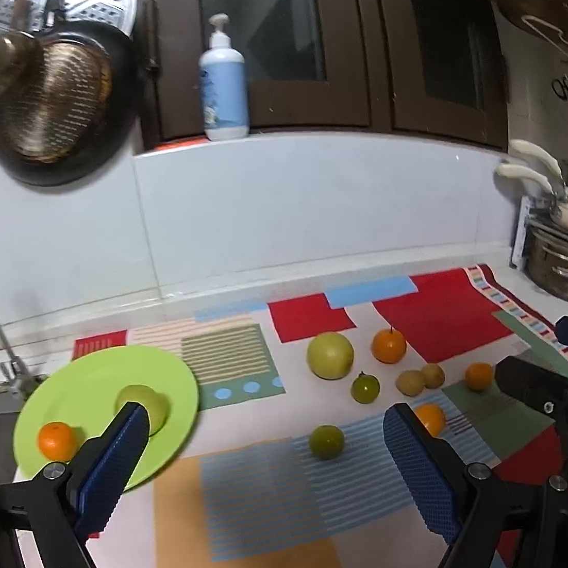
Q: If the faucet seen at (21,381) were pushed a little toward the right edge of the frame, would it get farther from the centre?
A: No
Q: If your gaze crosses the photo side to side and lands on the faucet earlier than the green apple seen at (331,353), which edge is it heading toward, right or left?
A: Right
